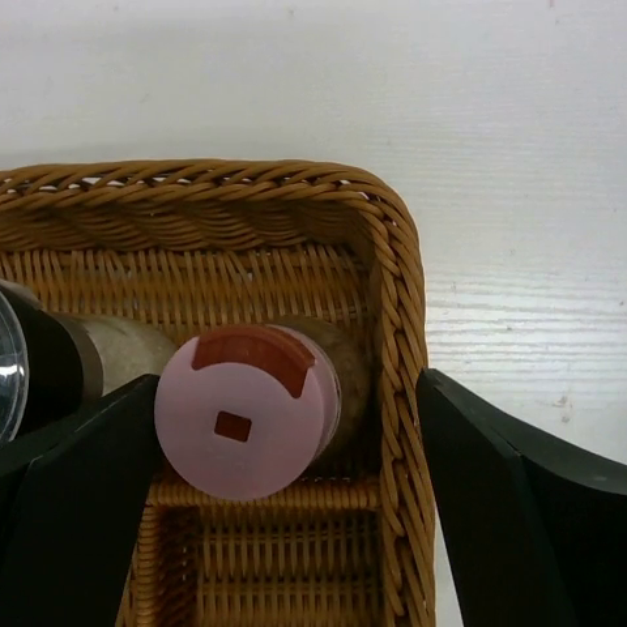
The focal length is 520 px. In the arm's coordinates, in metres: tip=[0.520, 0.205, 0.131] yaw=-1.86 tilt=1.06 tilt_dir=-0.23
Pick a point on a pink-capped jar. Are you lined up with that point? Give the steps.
Pink-capped jar: at (246, 412)
Going straight down, the gripper lands at: (289, 384)
Offset right in the image ≈ -0.010 m
Offset up in the image ≈ -0.007 m
Image right, in the arm's axes = (cos(yaw), sin(yaw)) = (cos(-1.86), sin(-1.86)) = (-0.285, -0.958)
Image up, in the arm's axes = (-sin(yaw), cos(yaw)) = (0.958, -0.285)
Move = offset right * image right + offset up * image up = -0.010 * (-0.285, -0.958) + (-0.007) * (0.958, -0.285) = (-0.004, 0.012) m
Goal = tip + move = (0.520, 0.205) + (-0.004, 0.012) = (0.516, 0.217) m
Distance to move = sqrt((-0.004)^2 + 0.012^2) = 0.013 m
Lined up (within 0.02 m)? 0.013 < 0.02, so yes
